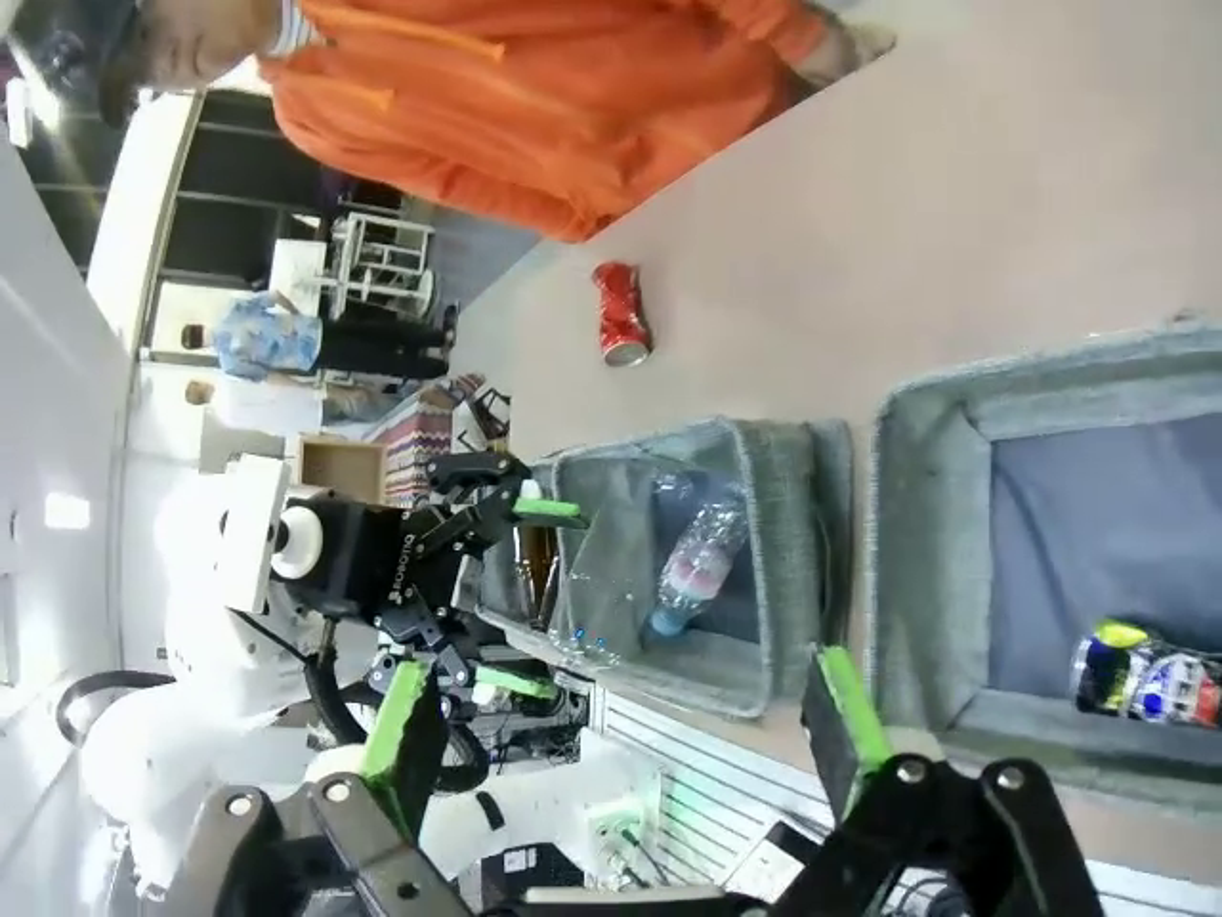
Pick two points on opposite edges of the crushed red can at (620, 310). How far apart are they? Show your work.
Physical size ≈ 12.4 cm
Edges: (613, 263), (630, 365)
Size in the image = √((630 − 613)² + (365 − 263)²) = 103 px
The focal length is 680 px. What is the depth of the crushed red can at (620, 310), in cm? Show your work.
Distance = focal length × physical size ÷ size in the image = 680 × 12.4 ÷ 103 = 81.9 cm
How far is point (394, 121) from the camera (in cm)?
80.6
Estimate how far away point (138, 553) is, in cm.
456.2
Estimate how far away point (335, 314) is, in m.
4.695
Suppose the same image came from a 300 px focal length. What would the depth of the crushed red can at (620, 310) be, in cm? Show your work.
Distance = focal length × physical size ÷ size in the image = 300 × 12.4 ÷ 103 = 36.1 cm
